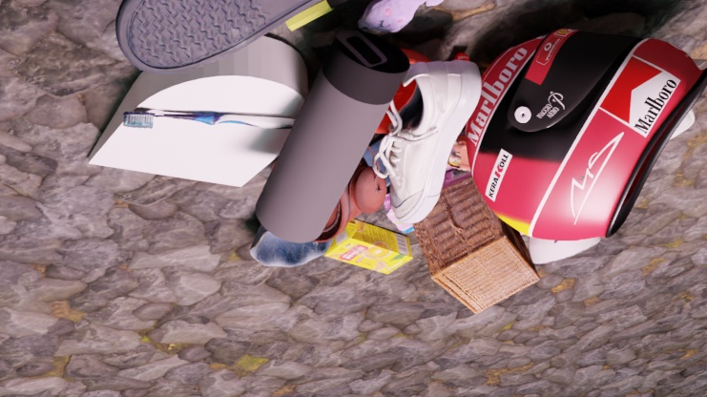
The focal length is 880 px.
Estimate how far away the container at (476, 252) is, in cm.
123.1
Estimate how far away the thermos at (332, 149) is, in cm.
94.6
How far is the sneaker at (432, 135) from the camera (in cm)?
100.3
